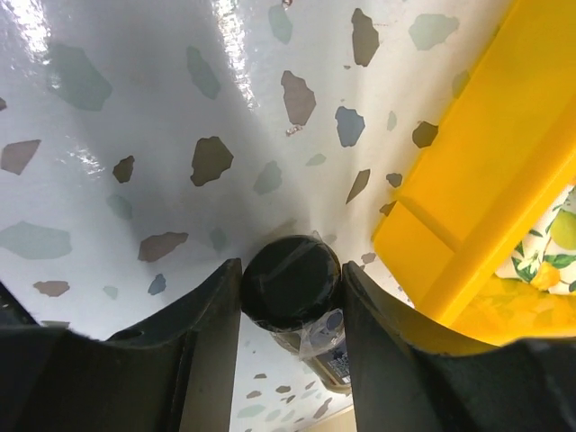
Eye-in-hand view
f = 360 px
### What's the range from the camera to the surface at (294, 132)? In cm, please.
13.4 centimetres.

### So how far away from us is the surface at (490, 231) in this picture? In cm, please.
11.9 centimetres.

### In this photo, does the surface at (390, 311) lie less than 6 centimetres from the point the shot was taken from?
No.

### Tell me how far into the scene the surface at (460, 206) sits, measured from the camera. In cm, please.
13.6 centimetres.

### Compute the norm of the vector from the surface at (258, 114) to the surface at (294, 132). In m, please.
0.016 metres.

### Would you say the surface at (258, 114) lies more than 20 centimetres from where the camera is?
No.

